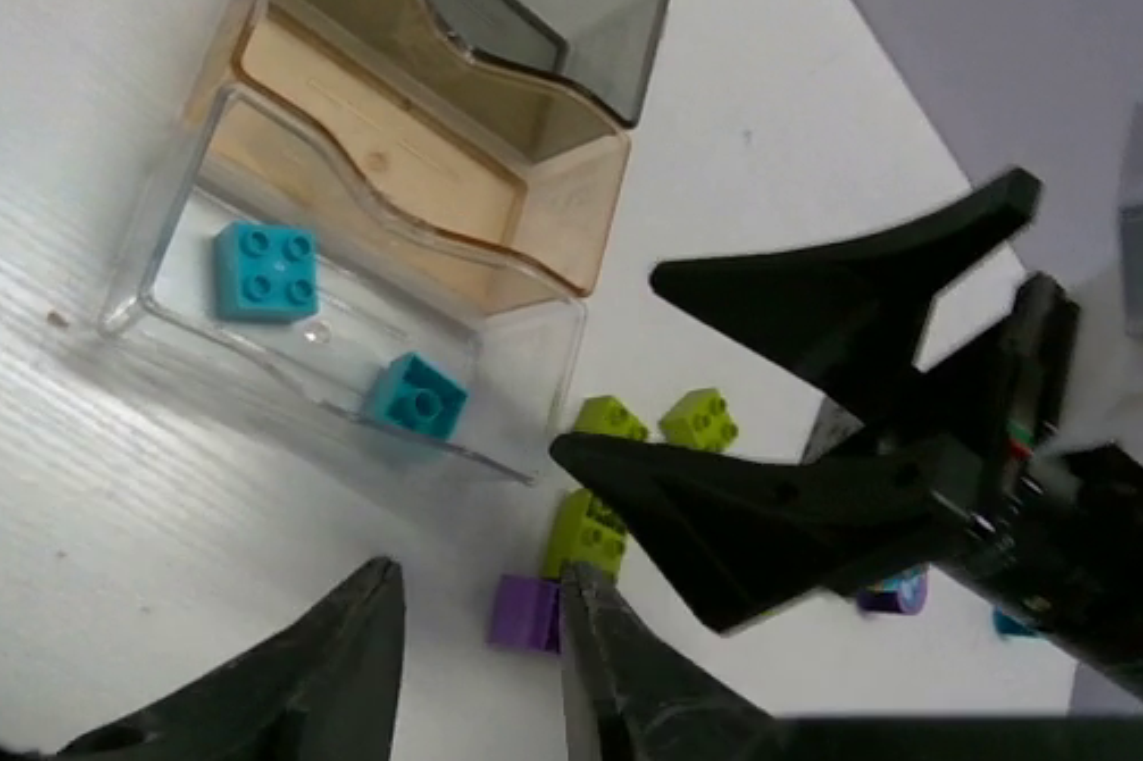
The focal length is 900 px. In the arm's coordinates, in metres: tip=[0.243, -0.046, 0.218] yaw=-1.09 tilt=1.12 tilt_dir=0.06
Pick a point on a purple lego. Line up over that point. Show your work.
Purple lego: at (516, 623)
Spot straight below the gripper: (114, 565)
Error right in the picture ≈ -0.019 m, after correcting for the viewing angle (in raw pixels, the point is right of the landing spot)
Error up in the picture ≈ -0.005 m
Picture right, in the arm's axes = (cos(yaw), sin(yaw)) = (cos(-1.09), sin(-1.09)) = (0.462, -0.887)
Picture up, in the arm's axes = (-sin(yaw), cos(yaw)) = (0.887, 0.462)
Move = error right × picture right + error up × picture up = -0.019 × (0.462, -0.887) + (-0.005) × (0.887, 0.462) = (-0.013, 0.015) m
New position = tip + move = (0.243, -0.046) + (-0.013, 0.015) = (0.230, -0.031) m
Distance to move = √((-0.013)² + 0.015²) = 0.01985 m
Lined up to begin with (within 0.02 m)? 0.01985 < 0.02, so yes
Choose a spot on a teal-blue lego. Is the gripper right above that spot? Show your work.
Teal-blue lego: at (264, 260)
Spot straight below the gripper: (114, 565)
Error right in the picture ≈ 0.041 m
Error up in the picture ≈ 0.111 m
Picture right, in the arm's axes = (cos(yaw), sin(yaw)) = (cos(-1.09), sin(-1.09)) = (0.462, -0.887)
Picture up, in the arm's axes = (-sin(yaw), cos(yaw)) = (0.887, 0.462)
Move = error right × picture right + error up × picture up = 0.041 × (0.462, -0.887) + 0.111 × (0.887, 0.462) = (0.117, 0.015) m
New position = tip + move = (0.243, -0.046) + (0.117, 0.015) = (0.360, -0.031) m
Distance to move = √(0.117² + 0.015²) = 0.118 m
Lined up (within 0.02 m)? 0.118 ≥ 0.02, so no
